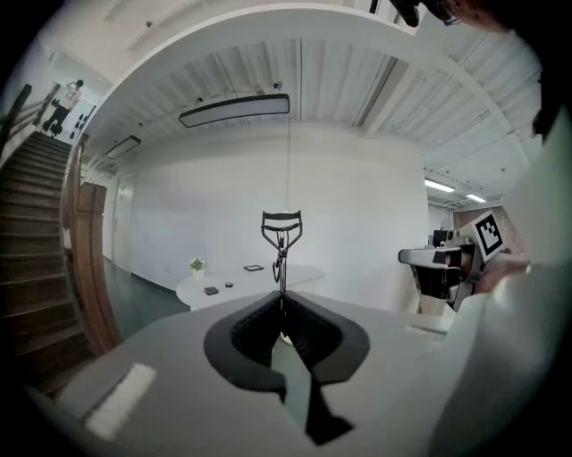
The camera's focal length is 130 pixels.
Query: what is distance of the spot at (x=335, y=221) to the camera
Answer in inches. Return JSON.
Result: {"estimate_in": 58.9}
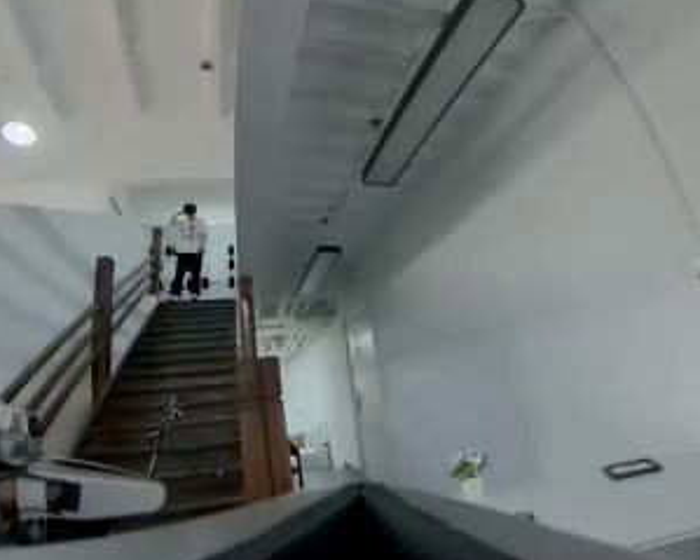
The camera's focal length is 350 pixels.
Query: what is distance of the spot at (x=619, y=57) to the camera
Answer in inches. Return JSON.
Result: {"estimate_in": 43.3}
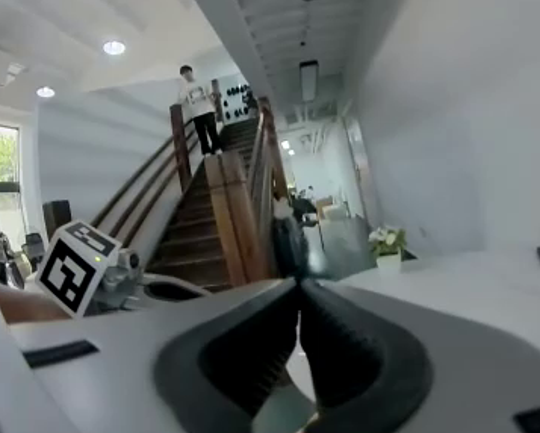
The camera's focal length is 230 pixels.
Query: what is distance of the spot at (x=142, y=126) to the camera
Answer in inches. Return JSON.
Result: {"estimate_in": 104.3}
